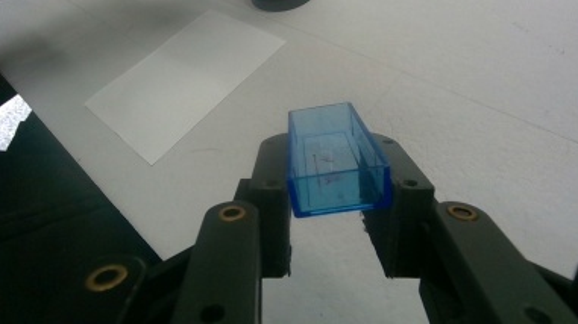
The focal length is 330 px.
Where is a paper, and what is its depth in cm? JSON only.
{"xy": [164, 94], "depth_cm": 27.0}
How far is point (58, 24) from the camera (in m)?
0.362
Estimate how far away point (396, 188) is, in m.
0.075
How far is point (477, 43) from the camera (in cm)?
24.5
